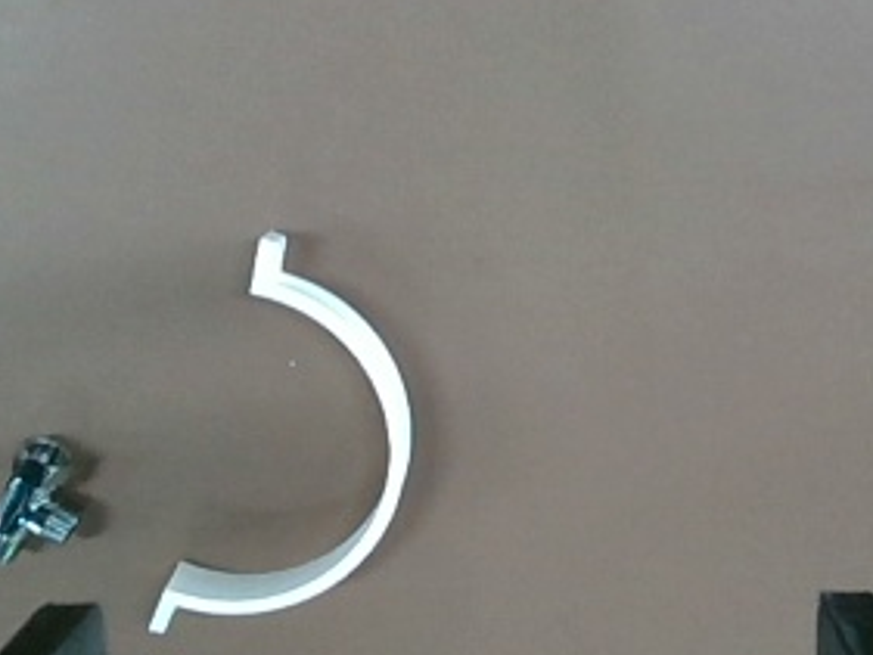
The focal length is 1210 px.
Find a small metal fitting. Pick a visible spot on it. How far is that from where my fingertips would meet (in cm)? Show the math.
Where the fingertips would meet: pixel (468, 626), depth ≈ 16.4 cm
Small metal fitting: pixel (26, 513), depth ≈ 55.6 cm
Ahead = object depth - fingertip depth = 55.6 - 16.4 = 39.2 cm
Right of the fingertips ≈ -23.0 cm
Down from the fingertips ≈ 9.7 cm
Distance = √(ahead² + right² + down²) = √(39.2² + (-23.0)² + 9.7²) = 46.5 cm
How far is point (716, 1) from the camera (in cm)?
54.4
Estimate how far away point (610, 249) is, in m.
0.558
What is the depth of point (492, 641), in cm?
58.0
